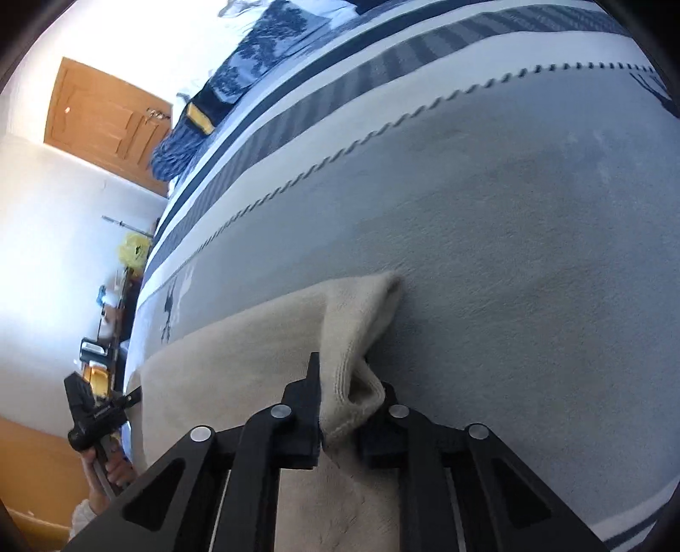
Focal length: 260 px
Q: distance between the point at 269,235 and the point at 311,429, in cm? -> 15.5 centimetres
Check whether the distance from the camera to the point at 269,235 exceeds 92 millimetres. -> yes
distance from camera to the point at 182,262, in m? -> 0.349 metres
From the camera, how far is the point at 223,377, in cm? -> 15.1 centimetres
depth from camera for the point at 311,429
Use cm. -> 7.2 centimetres
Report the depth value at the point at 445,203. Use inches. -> 4.3 inches
